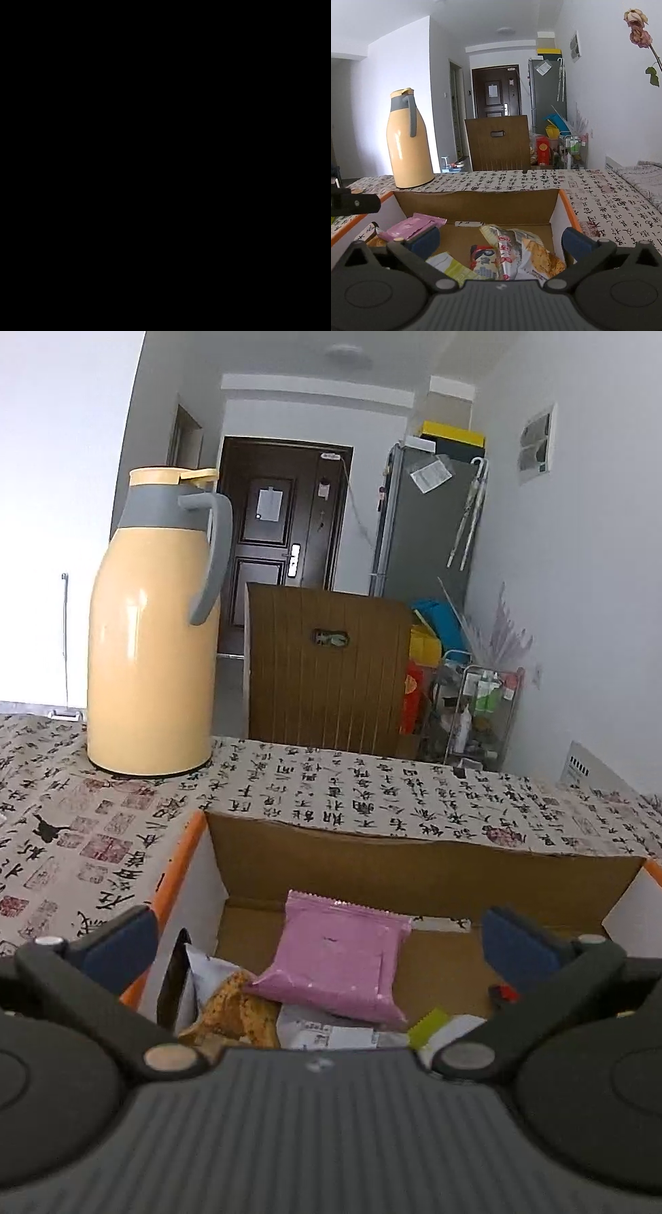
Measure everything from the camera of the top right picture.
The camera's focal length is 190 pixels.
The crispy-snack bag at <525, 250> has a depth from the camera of 180 mm.
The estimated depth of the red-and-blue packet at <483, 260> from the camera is 207 mm.
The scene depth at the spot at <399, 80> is 2544 mm.
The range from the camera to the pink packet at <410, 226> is 262 mm.
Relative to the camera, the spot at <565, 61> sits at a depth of 2469 mm.
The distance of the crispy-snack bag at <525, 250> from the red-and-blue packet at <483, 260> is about 59 mm.
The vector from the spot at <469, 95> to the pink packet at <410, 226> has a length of 4389 mm.
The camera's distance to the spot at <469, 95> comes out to 4258 mm.
